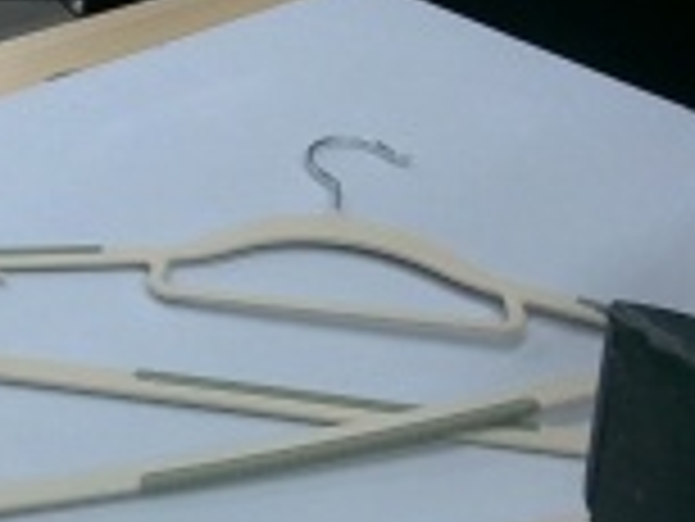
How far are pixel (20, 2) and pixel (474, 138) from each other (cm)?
I get 178.4 cm.
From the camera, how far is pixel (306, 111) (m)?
0.550 m, roughly.
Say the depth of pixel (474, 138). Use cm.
Roughly 55.0 cm.
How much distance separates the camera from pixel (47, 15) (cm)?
Maybe 205.2 cm.
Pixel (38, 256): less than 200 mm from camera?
no
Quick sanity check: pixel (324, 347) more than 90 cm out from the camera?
no
